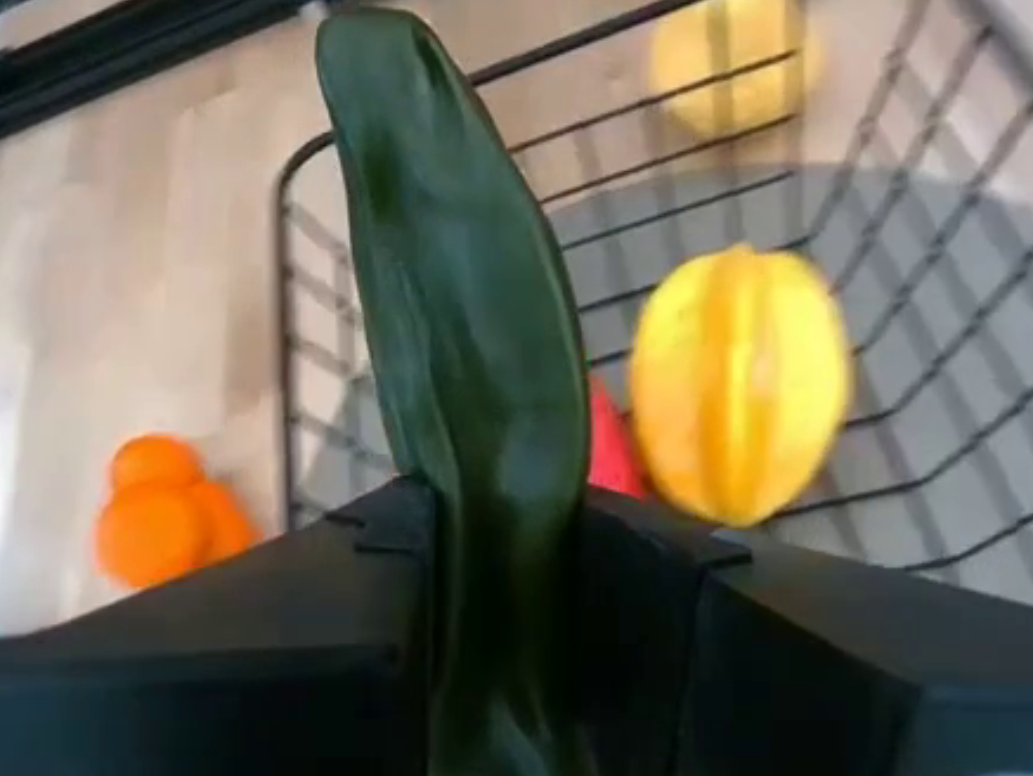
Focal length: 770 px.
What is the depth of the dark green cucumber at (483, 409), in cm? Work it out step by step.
Actual size ≈ 2.6 cm
Edges: (386, 424), (585, 394)
Size in pixels = √((585 − 386)² + (424 − 394)²) = 201 px
Depth = focal length × actual size / size in pixels = 770 × 2.6 / 201 = 10.0 cm
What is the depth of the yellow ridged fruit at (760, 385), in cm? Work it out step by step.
Actual size ≈ 7.0 cm
Edges: (632, 385), (849, 385)
Size in pixels = 849 − 632 = 217 px
Depth = focal length × actual size / size in pixels = 770 × 7.0 / 217 = 24.8 cm
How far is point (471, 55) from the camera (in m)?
0.470
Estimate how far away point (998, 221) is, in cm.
30.6
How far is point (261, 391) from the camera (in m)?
0.410
